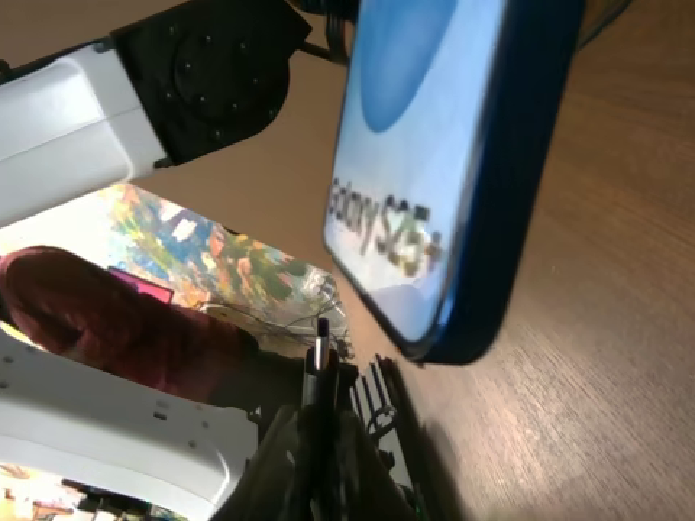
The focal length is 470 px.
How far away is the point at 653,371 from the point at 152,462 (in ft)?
0.972

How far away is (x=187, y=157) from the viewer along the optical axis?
205 mm

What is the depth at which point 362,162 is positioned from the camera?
9.1 cm

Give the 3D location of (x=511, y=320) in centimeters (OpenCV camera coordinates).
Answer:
(13.6, 5.0, 39.7)

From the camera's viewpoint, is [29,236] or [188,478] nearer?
[188,478]

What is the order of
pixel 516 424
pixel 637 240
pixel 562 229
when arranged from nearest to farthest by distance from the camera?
pixel 637 240 → pixel 516 424 → pixel 562 229

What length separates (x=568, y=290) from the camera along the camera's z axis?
0.355m

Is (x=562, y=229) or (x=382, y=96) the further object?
(x=562, y=229)

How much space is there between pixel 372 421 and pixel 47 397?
30.0cm

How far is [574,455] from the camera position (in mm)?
297

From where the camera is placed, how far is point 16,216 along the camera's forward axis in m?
0.218

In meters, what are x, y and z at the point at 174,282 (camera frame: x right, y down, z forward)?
(-0.992, 0.129, 2.655)

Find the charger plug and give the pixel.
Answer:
(319, 345)

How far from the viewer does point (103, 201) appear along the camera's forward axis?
2410 mm

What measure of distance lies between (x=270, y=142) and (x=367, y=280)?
72.1 cm

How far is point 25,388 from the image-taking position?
24.9 centimetres

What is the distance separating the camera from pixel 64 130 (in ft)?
0.658

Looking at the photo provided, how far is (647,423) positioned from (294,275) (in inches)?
100.36
